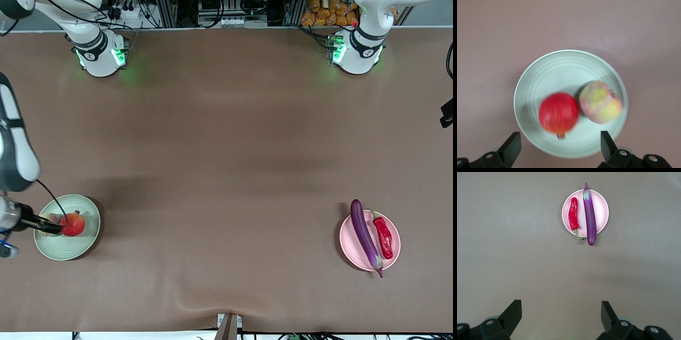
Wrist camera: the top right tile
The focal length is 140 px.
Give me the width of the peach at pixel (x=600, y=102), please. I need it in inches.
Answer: About 2.9 in
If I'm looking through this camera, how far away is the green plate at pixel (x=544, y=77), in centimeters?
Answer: About 27.8 cm
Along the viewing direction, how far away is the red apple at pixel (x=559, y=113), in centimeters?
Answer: About 22.5 cm
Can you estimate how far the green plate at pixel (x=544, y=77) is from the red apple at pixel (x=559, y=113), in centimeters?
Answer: About 8.9 cm
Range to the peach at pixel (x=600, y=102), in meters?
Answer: About 0.215 m
